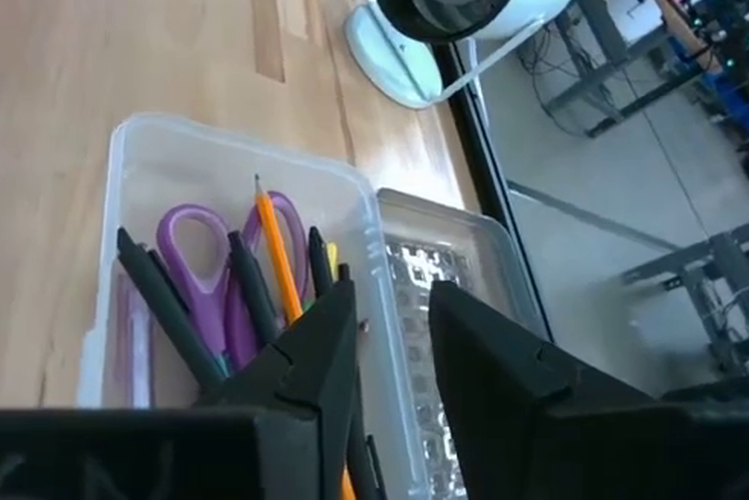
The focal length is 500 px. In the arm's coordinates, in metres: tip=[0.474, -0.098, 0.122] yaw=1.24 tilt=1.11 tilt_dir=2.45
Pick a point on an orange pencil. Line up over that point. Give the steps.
Orange pencil: pixel (279, 256)
Going straight down, the gripper lands at: (191, 431)
Error right in the image ~ 0.020 m
Error up in the image ~ 0.080 m
Image right, in the arm's axes = (cos(yaw), sin(yaw)) = (cos(1.24), sin(1.24)) = (0.325, 0.946)
Image up, in the arm's axes = (-sin(yaw), cos(yaw)) = (-0.946, 0.325)
Move = error right * image right + error up * image up = 0.020 * (0.325, 0.946) + 0.080 * (-0.946, 0.325) = (-0.069, 0.045) m
New position = tip + move = (0.474, -0.098) + (-0.069, 0.045) = (0.405, -0.053) m
Length of the move = sqrt((-0.069)**2 + 0.045**2) = 0.082 m
Lined up already (within 0.02 m)? 0.082 >= 0.02, so no
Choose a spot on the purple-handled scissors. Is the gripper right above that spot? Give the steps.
Purple-handled scissors: pixel (197, 256)
Going straight down, the gripper lands at: (191, 431)
Error right in the image ~ -0.014 m
Error up in the image ~ 0.077 m
Image right, in the arm's axes = (cos(yaw), sin(yaw)) = (cos(1.24), sin(1.24)) = (0.325, 0.946)
Image up, in the arm's axes = (-sin(yaw), cos(yaw)) = (-0.946, 0.325)
Move = error right * image right + error up * image up = -0.014 * (0.325, 0.946) + 0.077 * (-0.946, 0.325) = (-0.077, 0.012) m
New position = tip + move = (0.474, -0.098) + (-0.077, 0.012) = (0.397, -0.086) m
Length of the move = sqrt((-0.077)**2 + 0.012**2) = 0.078 m
Lined up (within 0.02 m)? 0.078 >= 0.02, so no
